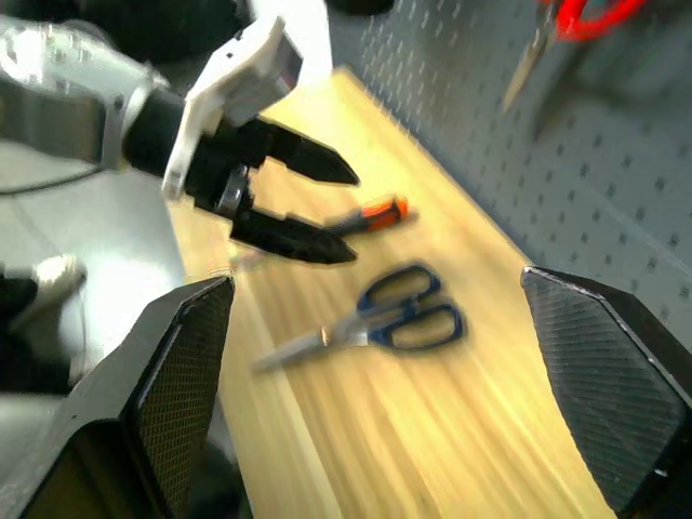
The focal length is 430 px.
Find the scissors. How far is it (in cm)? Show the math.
Location: (414, 310)
Opposite edges: (253, 367), (446, 298)
Span in pixels = √((446 - 253)² + (367 - 298)²) = 205 px
True span ≈ 16.9 cm
Depth = focal length · true span / span in pixels = 430 · 16.9 / 205 = 35.4 cm
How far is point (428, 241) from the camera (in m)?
0.403
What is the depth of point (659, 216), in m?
0.267
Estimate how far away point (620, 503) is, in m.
0.069
